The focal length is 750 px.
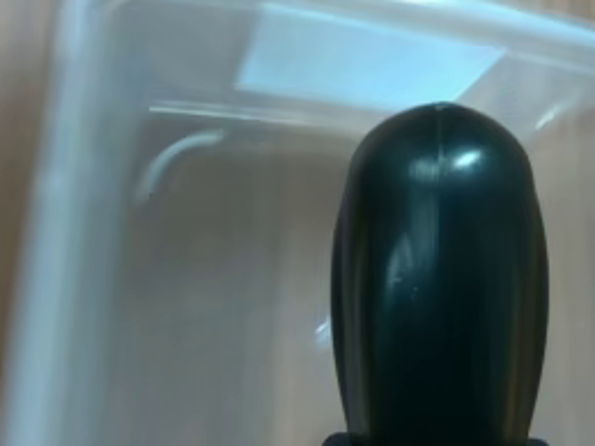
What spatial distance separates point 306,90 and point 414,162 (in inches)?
9.35

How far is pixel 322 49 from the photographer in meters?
0.315

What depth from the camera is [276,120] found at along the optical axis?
307 mm

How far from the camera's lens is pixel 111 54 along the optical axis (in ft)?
0.983

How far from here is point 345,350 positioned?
0.086m

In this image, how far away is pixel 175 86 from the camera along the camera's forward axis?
0.302 m

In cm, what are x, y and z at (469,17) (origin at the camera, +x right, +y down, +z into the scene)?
(7.9, -9.4, 33.1)

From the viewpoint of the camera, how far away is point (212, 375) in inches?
11.30

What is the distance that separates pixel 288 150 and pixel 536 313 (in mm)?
230

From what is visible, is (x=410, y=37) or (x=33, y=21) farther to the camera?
(x=410, y=37)

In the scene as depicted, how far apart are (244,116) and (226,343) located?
89mm

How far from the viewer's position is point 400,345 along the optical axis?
7.8 cm

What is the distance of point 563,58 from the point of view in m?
0.337

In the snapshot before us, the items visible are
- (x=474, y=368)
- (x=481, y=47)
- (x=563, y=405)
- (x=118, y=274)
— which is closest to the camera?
(x=474, y=368)

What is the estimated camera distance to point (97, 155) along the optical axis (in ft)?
0.961

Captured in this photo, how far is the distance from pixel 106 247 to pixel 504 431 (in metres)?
0.229

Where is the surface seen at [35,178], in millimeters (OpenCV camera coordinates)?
(-91, -16, 288)

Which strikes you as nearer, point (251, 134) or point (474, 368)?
point (474, 368)

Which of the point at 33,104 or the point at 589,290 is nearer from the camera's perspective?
the point at 33,104

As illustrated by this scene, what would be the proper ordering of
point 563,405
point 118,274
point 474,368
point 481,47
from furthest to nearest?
point 481,47 → point 563,405 → point 118,274 → point 474,368

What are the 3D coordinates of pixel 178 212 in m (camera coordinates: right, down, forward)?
(-0.043, -0.004, 0.295)
